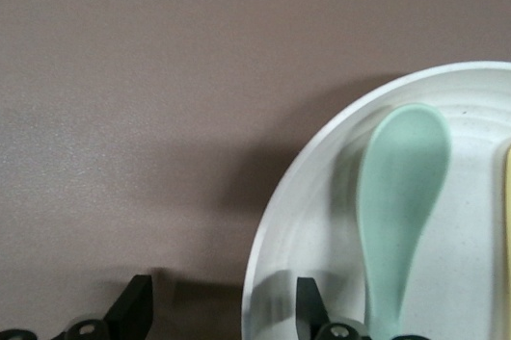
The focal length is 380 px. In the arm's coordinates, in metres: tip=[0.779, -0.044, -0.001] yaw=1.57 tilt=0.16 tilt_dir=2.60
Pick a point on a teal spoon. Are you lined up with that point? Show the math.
Teal spoon: at (405, 160)
Going straight down, the gripper lands at: (223, 307)
Error right in the image ≈ 0.077 m
Error up in the image ≈ 0.063 m
Image right, in the arm's axes = (cos(yaw), sin(yaw)) = (cos(1.57), sin(1.57)) = (0.001, 1.000)
Image up, in the arm's axes = (-sin(yaw), cos(yaw)) = (-1.000, 0.001)
Move = error right × image right + error up × image up = 0.077 × (0.001, 1.000) + 0.063 × (-1.000, 0.001) = (-0.063, 0.077) m
New position = tip + move = (0.779, -0.044) + (-0.063, 0.077) = (0.716, 0.033) m
Length of the move = √((-0.063)² + 0.077²) = 0.099 m
Lined up (within 0.02 m)? 0.099 ≥ 0.02, so no
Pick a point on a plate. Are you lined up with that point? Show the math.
Plate: at (493, 102)
Going straight down, the gripper lands at: (223, 307)
Error right in the image ≈ 0.120 m
Error up in the image ≈ 0.089 m
Image right, in the arm's axes = (cos(yaw), sin(yaw)) = (cos(1.57), sin(1.57)) = (0.001, 1.000)
Image up, in the arm's axes = (-sin(yaw), cos(yaw)) = (-1.000, 0.001)
Move = error right × image right + error up × image up = 0.120 × (0.001, 1.000) + 0.089 × (-1.000, 0.001) = (-0.089, 0.120) m
New position = tip + move = (0.779, -0.044) + (-0.089, 0.120) = (0.690, 0.076) m
Length of the move = √((-0.089)² + 0.120²) = 0.149 m
Lined up (within 0.02 m)? 0.149 ≥ 0.02, so no
